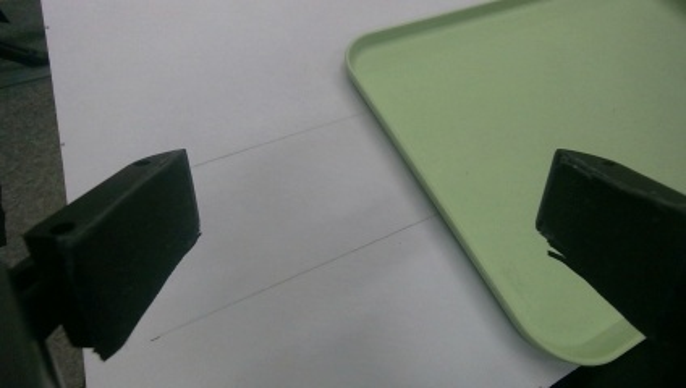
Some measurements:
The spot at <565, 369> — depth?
0.191 m
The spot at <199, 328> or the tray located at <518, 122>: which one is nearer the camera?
the spot at <199, 328>
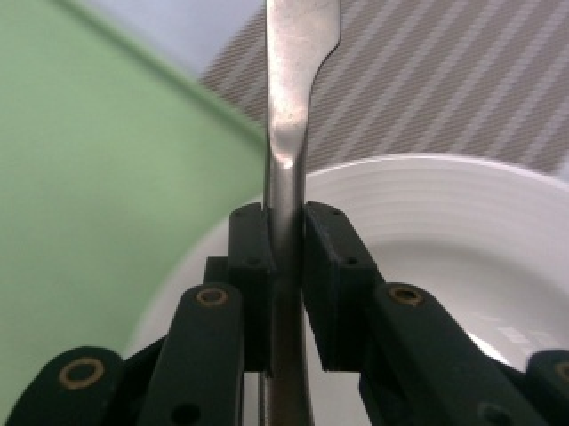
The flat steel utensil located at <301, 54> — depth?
0.113 m
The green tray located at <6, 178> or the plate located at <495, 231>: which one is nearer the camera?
the plate
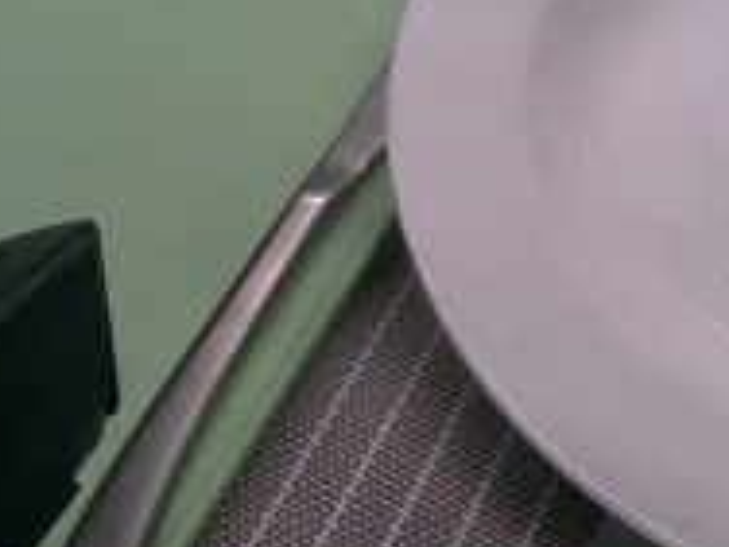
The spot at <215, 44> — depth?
0.240 m
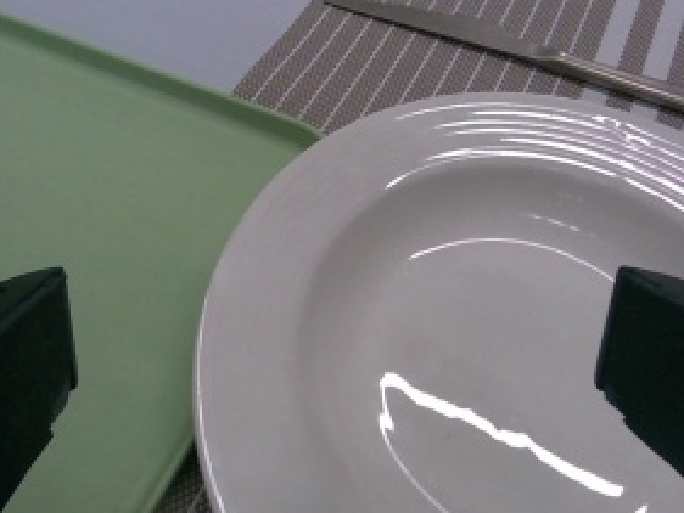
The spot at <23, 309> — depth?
0.069 m
